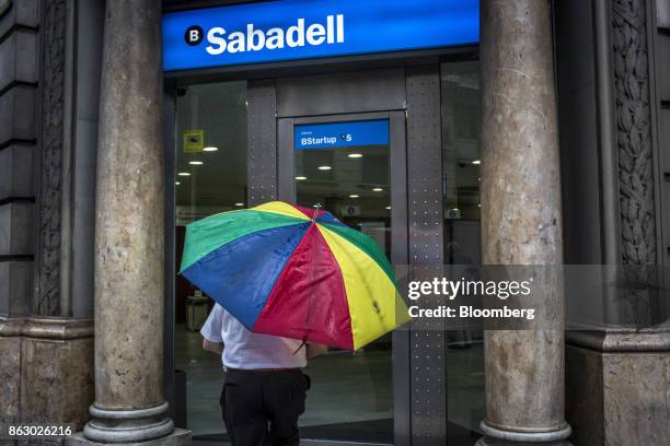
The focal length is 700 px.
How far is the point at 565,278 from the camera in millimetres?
5090

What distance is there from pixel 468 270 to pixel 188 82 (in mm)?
3108

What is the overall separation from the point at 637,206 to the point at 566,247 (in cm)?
58

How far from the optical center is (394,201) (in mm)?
5906

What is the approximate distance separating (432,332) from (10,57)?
4800 mm

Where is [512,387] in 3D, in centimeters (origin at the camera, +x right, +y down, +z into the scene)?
(121, 112, 478)

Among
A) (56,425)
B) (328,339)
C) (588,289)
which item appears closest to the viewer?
(328,339)

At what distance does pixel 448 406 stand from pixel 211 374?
3.00 meters

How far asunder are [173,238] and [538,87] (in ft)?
11.8

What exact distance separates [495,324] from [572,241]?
34.3 inches

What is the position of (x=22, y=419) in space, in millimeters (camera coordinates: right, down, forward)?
(-2729, 1716, 6145)

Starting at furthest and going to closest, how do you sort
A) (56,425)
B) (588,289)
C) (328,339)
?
(56,425)
(588,289)
(328,339)

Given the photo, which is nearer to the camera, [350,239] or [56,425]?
[350,239]

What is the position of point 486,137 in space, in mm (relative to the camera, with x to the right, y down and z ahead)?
(1088, -617, 5051)

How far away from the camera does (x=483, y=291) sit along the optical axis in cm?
517

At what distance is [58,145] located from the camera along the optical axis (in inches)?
247

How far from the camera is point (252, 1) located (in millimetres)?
6172

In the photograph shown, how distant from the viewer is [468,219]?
579 cm

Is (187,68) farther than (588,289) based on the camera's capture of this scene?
Yes

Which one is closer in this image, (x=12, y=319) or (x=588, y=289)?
(x=588, y=289)

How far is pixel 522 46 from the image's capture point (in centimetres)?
492

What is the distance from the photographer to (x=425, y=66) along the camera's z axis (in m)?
5.96

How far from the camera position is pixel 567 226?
5.18 m
